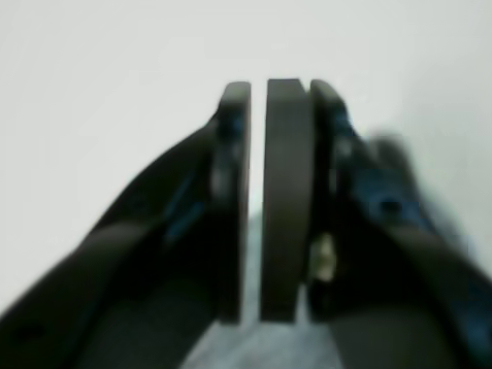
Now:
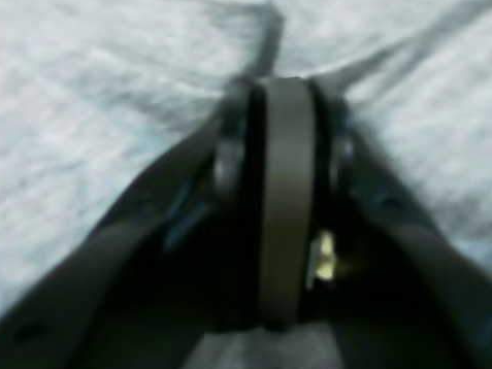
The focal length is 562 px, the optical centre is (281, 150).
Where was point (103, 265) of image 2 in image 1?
on the gripper
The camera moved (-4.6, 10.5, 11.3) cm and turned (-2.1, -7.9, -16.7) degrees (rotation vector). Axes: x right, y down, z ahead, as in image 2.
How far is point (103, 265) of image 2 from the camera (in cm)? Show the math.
Same point in image 1: it moves with the camera, so can't triangulate
Depth ≈ 7.2 cm
